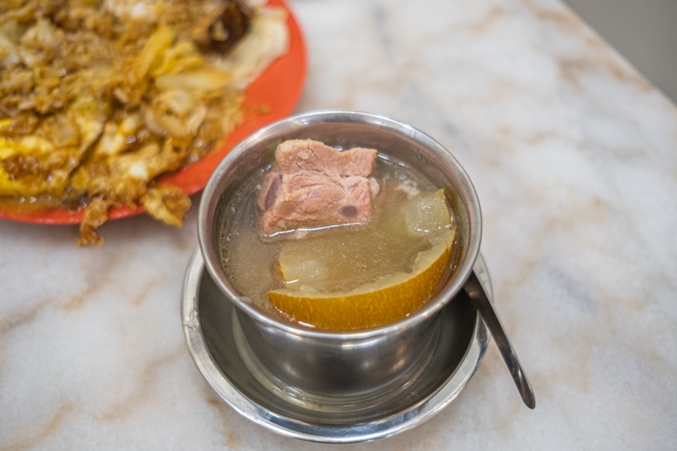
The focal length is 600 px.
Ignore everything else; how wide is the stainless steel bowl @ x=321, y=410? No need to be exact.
0.12 meters, roughly.
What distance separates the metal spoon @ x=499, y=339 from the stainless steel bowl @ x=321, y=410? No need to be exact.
About 0.08 meters.
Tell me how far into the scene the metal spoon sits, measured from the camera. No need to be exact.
0.24 meters or so.
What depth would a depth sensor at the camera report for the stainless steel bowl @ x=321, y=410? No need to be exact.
About 0.26 meters from the camera.
